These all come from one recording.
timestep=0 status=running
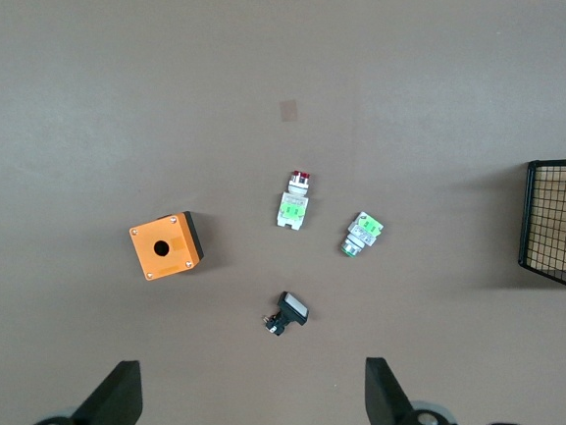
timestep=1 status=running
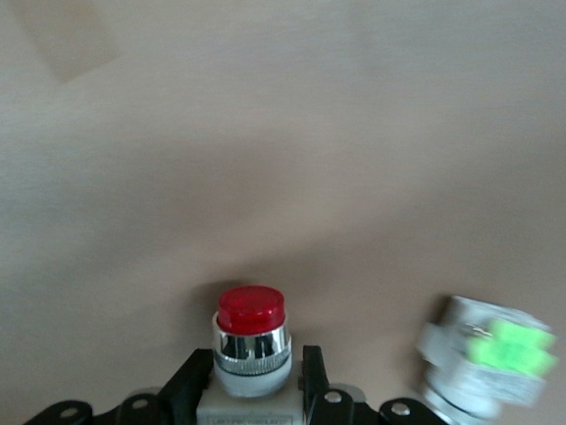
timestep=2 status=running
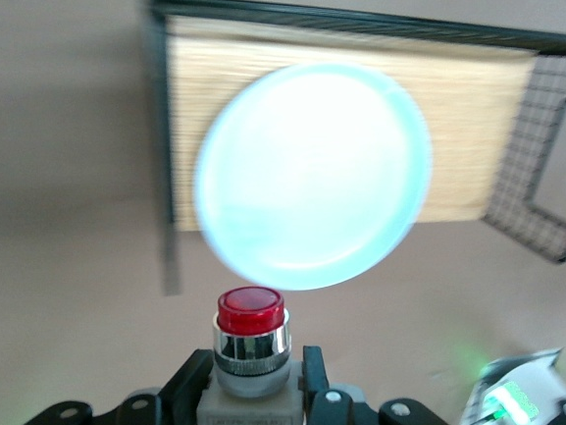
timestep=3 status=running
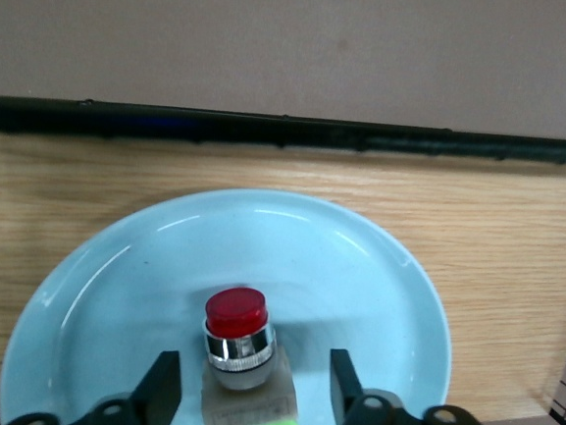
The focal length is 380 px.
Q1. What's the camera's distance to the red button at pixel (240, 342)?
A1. The red button at pixel (240, 342) lies at roughly 14.0 cm from the camera.

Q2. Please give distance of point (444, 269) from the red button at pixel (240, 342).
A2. From point (444, 269) to the red button at pixel (240, 342) it is 10.4 cm.

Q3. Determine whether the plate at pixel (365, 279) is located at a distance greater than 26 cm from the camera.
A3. No

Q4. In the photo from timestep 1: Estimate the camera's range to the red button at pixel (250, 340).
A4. The image puts the red button at pixel (250, 340) at a depth of 12.2 cm.

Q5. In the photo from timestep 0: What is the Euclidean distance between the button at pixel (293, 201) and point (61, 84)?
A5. Measured point to point, the button at pixel (293, 201) and point (61, 84) are 38.0 cm apart.

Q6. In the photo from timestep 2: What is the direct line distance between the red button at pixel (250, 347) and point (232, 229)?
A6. The real-world distance between the red button at pixel (250, 347) and point (232, 229) is approximately 19.1 cm.

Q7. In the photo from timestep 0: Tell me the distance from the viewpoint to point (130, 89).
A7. From where the picture was taken, point (130, 89) is about 55.2 cm away.

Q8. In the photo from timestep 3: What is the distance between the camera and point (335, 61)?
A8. The depth at point (335, 61) is 30.0 cm.

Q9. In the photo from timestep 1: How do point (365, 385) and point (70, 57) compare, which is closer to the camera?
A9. In the depth comparison of point (365, 385) and point (70, 57), the closer one is point (70, 57).

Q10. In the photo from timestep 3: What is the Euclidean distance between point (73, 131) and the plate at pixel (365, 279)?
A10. distance from point (73, 131) to the plate at pixel (365, 279) is roughly 13.1 cm

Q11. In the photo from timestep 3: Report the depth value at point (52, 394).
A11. The z-distance from the camera to point (52, 394) is 14.9 cm.

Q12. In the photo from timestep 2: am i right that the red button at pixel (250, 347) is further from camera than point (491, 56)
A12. No

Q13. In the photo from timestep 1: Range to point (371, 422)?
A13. Seen from the camera, point (371, 422) lies at a depth of 10.9 cm.

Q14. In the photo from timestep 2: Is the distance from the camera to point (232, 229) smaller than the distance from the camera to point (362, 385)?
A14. Yes

